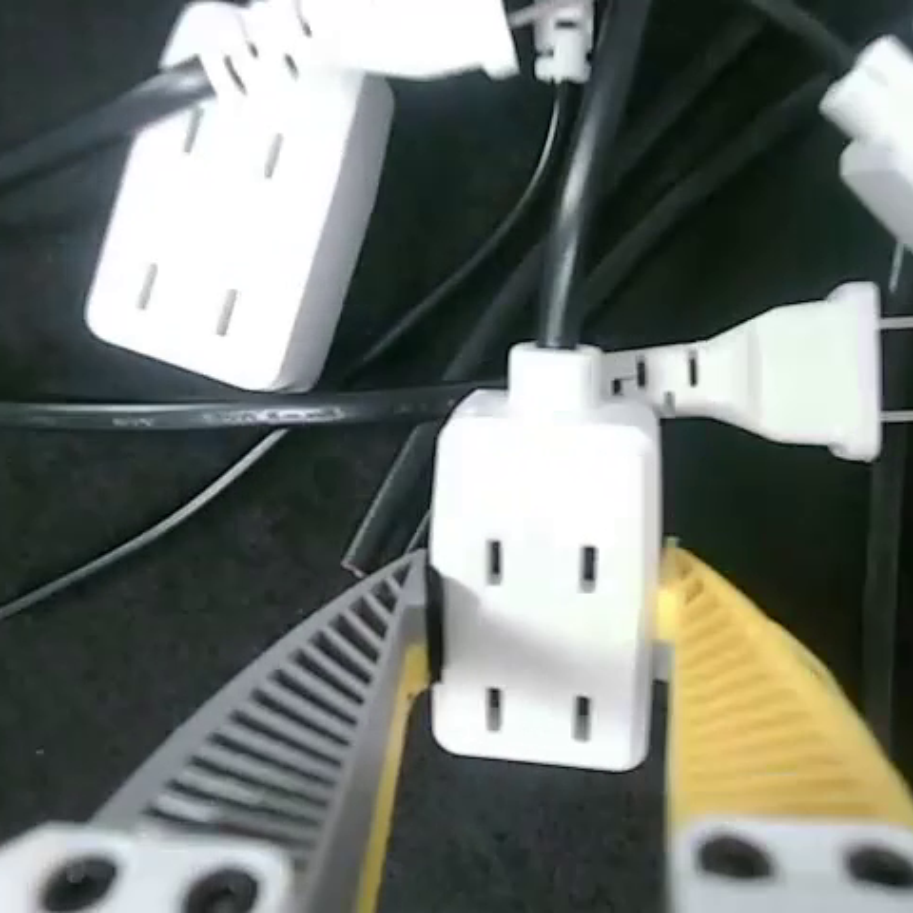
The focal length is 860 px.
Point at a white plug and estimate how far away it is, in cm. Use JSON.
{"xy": [546, 531], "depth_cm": 10.9}
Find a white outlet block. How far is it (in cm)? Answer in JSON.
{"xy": [246, 198], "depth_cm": 11.9}
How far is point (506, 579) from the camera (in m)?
0.111
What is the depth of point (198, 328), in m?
0.122
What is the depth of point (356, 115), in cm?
11.8
